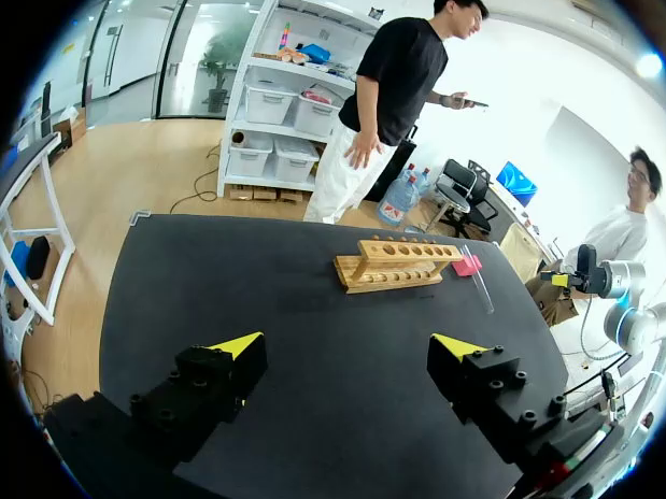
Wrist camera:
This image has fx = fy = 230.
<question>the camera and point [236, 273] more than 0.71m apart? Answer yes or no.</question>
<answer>No</answer>
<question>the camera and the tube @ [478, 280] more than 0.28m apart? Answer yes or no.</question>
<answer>Yes</answer>
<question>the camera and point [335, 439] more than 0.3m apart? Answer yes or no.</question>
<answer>No</answer>
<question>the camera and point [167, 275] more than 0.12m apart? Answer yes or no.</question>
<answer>Yes</answer>
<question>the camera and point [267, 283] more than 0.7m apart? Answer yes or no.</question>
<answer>No</answer>
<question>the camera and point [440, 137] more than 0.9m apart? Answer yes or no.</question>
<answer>Yes</answer>
